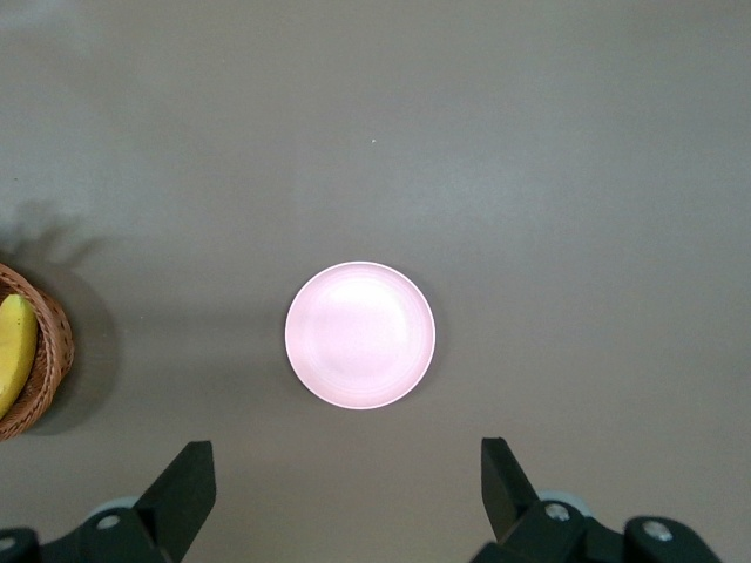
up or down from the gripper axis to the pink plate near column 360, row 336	Down.
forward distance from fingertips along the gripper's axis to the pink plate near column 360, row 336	44cm.
